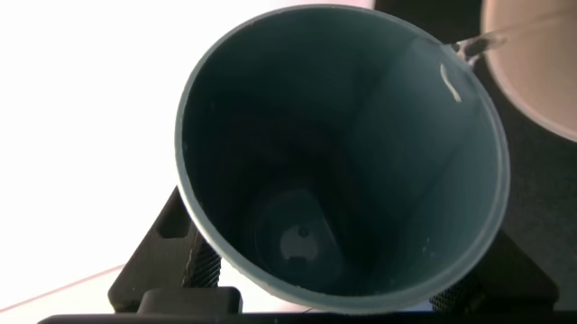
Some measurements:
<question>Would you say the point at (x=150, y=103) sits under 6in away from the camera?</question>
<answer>no</answer>
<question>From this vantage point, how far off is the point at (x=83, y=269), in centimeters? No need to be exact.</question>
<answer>32cm, roughly.</answer>
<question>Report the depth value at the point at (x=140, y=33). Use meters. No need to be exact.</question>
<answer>Looks like 0.26m.</answer>
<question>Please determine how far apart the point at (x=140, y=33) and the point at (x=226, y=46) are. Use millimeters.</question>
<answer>~240mm</answer>
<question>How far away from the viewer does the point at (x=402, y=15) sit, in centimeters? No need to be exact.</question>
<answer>I'd say 23cm.</answer>
